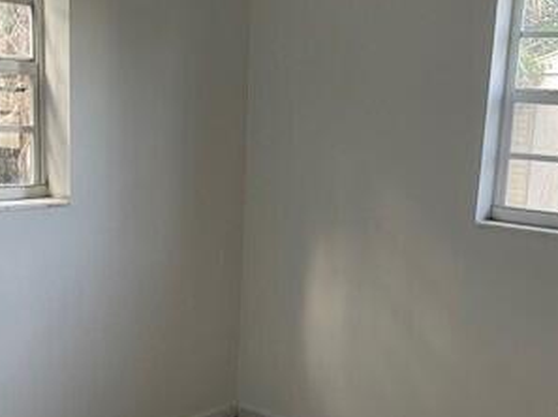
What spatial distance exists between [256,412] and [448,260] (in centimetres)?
127

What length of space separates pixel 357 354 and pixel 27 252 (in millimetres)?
1393

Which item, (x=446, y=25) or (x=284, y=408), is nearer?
(x=446, y=25)

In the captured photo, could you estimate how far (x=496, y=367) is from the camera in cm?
314

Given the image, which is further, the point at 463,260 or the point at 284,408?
the point at 284,408

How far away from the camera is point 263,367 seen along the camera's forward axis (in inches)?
153

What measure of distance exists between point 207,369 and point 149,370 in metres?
0.35

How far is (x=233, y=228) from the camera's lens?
3.84 metres

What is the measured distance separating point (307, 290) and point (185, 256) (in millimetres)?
546

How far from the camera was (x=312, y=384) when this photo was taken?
3717mm

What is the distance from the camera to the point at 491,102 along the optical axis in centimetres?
312

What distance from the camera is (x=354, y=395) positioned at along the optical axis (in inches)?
141

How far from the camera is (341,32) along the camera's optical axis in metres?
3.48

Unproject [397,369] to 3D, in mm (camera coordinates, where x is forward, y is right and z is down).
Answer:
(3425, 487, 661)

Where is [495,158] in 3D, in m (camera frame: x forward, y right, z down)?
(3.20, 0.82, -0.19)

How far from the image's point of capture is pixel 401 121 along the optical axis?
10.9 feet

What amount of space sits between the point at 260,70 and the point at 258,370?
4.45 feet

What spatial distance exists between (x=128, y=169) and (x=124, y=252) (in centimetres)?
33

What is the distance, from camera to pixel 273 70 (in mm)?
3714

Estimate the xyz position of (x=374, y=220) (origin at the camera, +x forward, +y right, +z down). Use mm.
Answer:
(3439, 390, 51)
